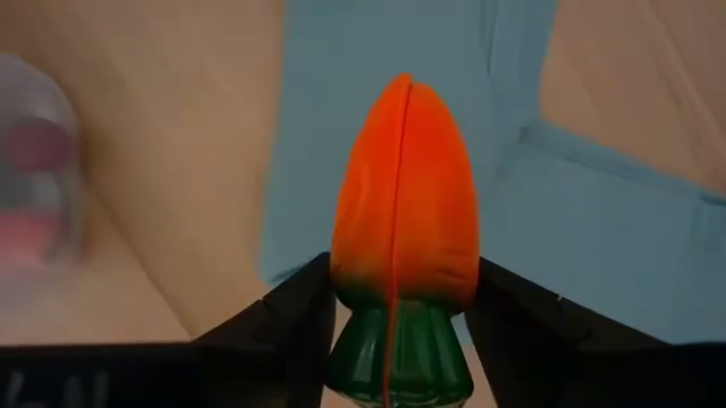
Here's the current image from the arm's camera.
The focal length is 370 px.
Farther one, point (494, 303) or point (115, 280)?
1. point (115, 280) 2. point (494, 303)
1.
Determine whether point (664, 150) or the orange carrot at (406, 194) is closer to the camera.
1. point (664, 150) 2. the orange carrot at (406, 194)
2.
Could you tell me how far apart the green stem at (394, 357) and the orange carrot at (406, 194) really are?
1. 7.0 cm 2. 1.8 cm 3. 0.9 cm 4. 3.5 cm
4.
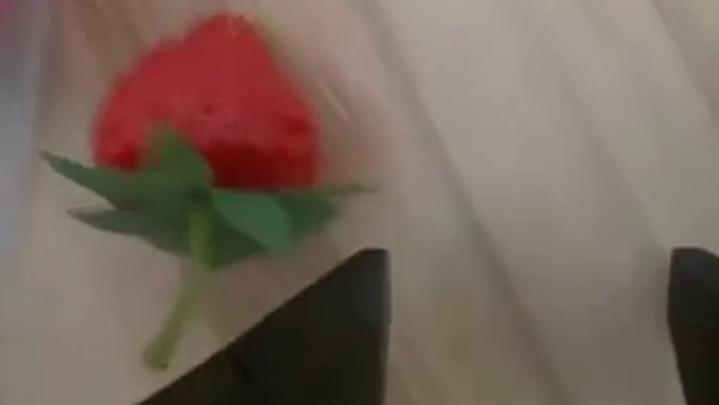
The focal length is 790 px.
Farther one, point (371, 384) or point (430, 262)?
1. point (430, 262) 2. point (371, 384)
1.
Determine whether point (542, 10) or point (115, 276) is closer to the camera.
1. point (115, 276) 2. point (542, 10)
2.
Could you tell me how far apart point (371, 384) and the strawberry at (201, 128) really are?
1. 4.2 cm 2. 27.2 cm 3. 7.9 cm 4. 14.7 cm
1.
